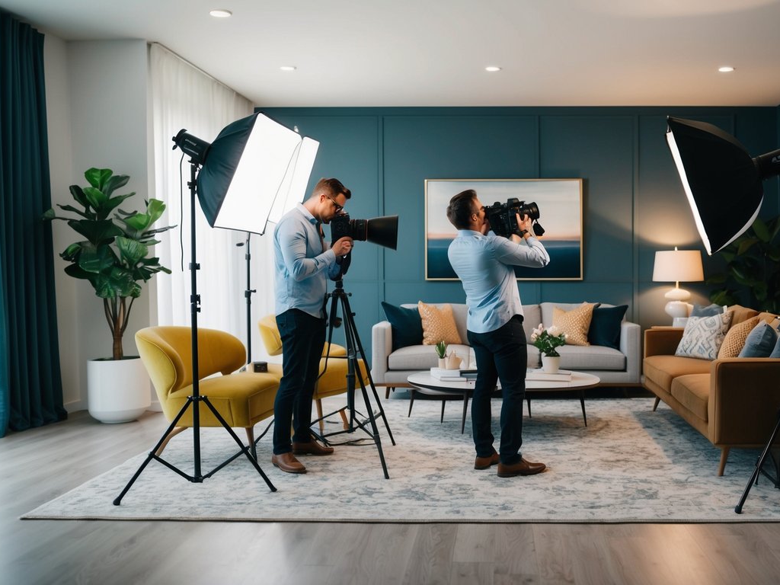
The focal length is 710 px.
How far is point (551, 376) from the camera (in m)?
4.570
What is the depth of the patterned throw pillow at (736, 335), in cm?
448.0
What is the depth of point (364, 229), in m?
3.479
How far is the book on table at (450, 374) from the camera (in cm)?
452.7
